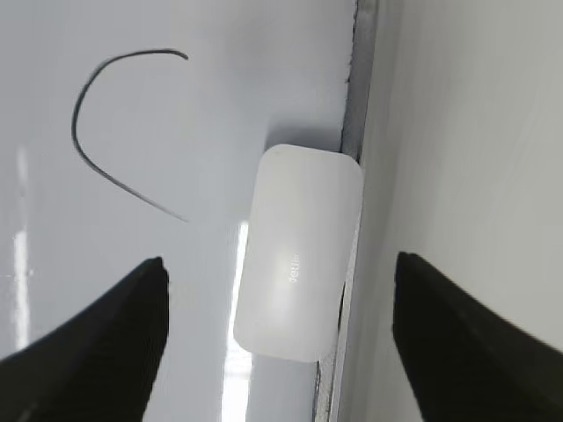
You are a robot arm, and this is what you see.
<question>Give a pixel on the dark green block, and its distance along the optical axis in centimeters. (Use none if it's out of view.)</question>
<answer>none</answer>
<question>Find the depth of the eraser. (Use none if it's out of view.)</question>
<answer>28.7 cm</answer>
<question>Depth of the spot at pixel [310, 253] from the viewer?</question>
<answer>28.7 cm</answer>
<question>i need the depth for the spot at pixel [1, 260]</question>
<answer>29.8 cm</answer>
